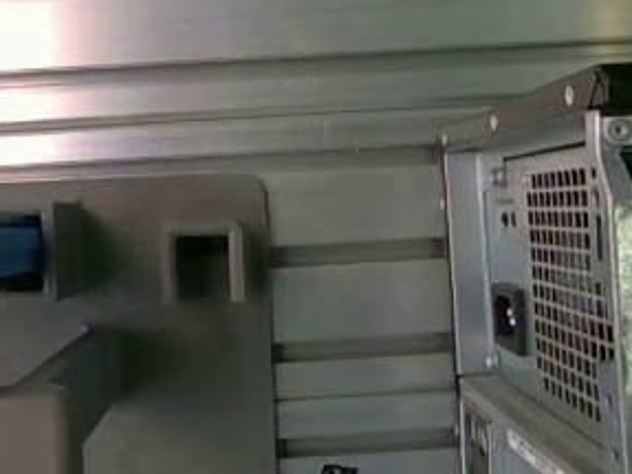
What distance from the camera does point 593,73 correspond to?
20.3 centimetres

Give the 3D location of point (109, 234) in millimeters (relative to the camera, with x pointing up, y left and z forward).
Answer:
(1, 85, 355)

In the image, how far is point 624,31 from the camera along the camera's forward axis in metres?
0.375

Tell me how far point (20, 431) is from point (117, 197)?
153 millimetres

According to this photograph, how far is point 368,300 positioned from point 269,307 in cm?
4.2

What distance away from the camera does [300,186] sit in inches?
14.38

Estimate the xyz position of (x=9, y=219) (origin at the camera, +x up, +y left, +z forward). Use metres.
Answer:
(0.006, 0.109, 0.304)

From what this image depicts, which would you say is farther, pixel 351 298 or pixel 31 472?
pixel 351 298

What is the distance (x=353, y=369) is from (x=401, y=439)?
3.6 cm

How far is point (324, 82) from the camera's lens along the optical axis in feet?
1.197

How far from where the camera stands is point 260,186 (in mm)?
361

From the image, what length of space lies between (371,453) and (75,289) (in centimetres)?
13.9

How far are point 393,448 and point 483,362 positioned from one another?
5.3 cm

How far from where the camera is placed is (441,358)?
1.220ft

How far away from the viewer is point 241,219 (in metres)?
0.360

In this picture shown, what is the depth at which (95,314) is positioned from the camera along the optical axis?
0.354m

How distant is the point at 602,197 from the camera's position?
8.05 inches

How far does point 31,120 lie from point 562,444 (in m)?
0.238

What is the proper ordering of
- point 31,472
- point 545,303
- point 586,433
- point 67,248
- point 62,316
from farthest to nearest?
1. point 62,316
2. point 67,248
3. point 545,303
4. point 586,433
5. point 31,472

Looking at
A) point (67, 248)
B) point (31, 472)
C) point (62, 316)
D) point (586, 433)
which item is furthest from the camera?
point (62, 316)

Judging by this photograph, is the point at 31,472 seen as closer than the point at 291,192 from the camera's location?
Yes

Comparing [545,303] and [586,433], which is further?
[545,303]

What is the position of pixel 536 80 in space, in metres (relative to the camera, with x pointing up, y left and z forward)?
(0.066, -0.093, 0.372)
